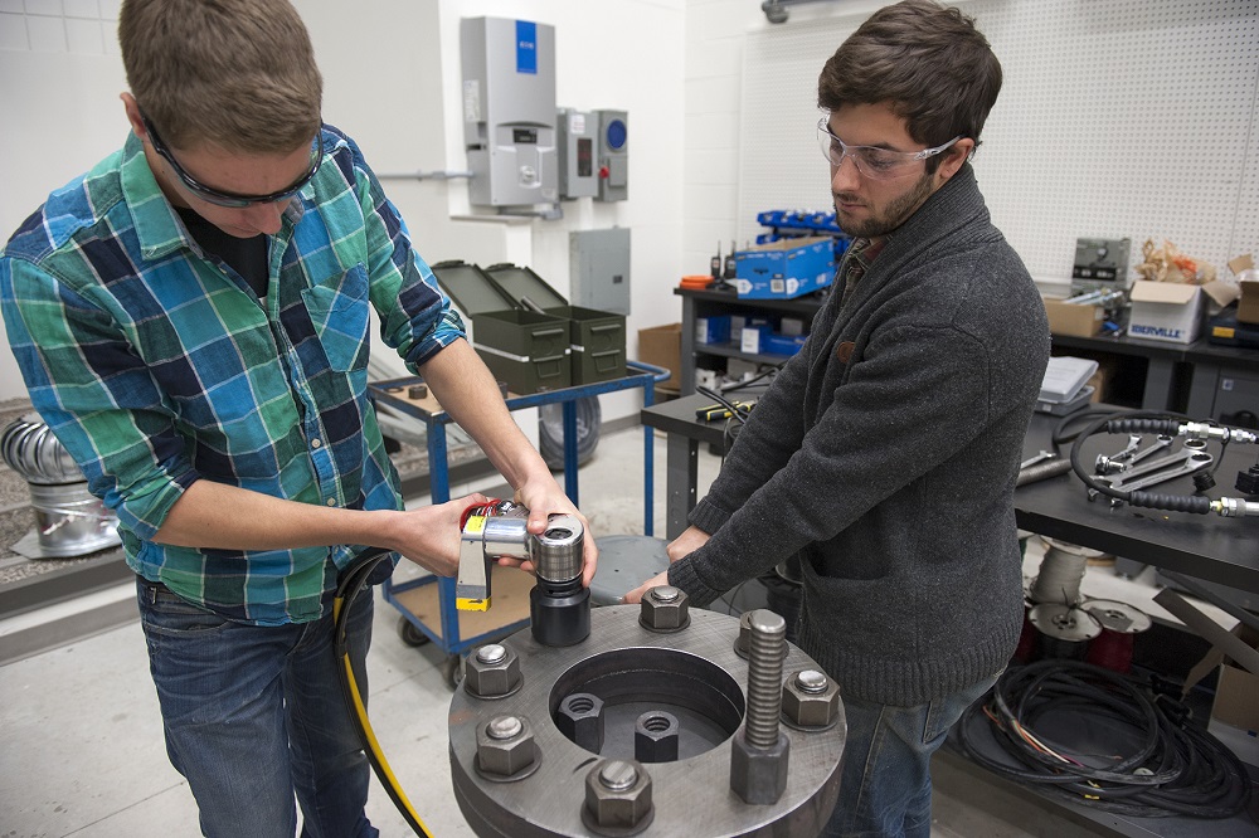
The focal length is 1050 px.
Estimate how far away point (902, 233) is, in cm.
130.4
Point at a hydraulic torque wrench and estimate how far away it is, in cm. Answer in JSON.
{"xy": [545, 558], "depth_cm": 105.5}
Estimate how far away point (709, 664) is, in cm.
106.6
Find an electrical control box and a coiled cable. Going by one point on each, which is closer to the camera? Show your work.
Electrical control box: pixel (510, 111), depth: about 356.5 cm
Coiled cable: pixel (1107, 779), depth: about 184.3 cm
Comparison: 184.3 < 356.5
Closer to the camera: coiled cable
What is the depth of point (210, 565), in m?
1.301
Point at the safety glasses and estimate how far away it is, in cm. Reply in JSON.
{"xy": [234, 196], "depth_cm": 110.5}
